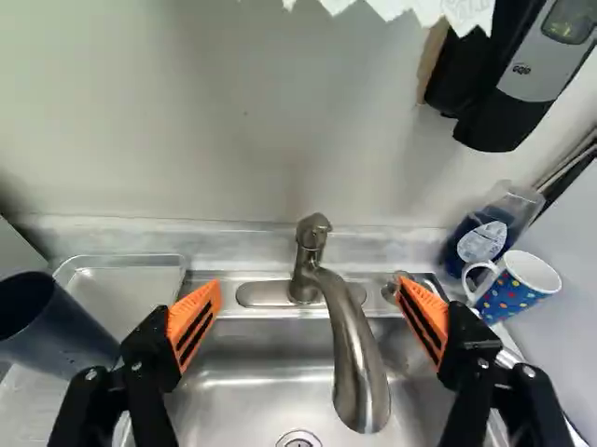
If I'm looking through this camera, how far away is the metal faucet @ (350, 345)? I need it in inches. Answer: 7.8
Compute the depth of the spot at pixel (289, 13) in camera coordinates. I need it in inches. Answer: 9.5
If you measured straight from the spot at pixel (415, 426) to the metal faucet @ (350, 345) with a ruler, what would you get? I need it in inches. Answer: 17.9
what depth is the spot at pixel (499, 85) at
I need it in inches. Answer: 8.6
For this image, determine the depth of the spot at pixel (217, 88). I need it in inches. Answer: 11.3
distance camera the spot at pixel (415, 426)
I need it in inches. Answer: 18.3
